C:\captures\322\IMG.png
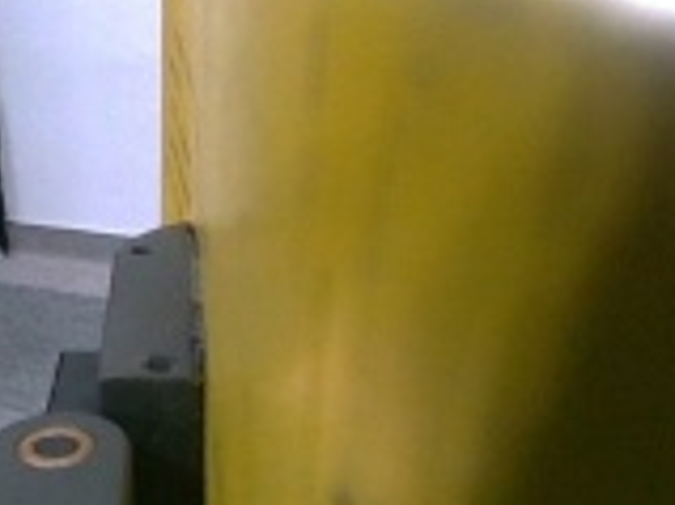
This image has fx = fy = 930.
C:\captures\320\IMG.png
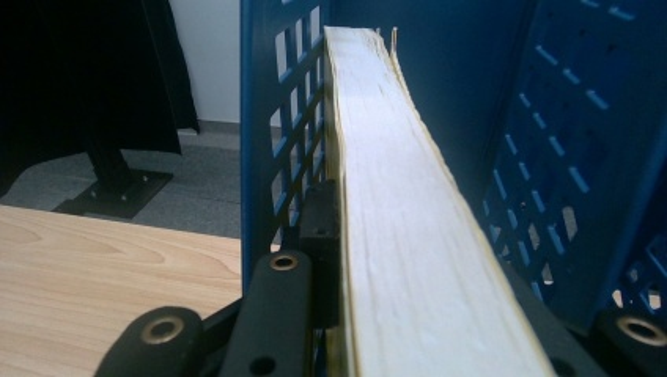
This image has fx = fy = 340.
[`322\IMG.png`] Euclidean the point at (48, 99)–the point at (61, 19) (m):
0.2
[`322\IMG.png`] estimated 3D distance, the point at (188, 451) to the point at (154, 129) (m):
1.9
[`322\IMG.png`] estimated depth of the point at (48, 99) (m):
1.9
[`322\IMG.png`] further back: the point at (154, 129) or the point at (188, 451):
point at (154, 129)
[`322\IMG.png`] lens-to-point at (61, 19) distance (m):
1.8
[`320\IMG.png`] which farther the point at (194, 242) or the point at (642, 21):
point at (194, 242)
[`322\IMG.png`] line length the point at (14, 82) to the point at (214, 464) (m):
2.0
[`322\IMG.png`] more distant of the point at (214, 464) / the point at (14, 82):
point at (14, 82)
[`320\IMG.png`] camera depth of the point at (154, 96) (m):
1.3
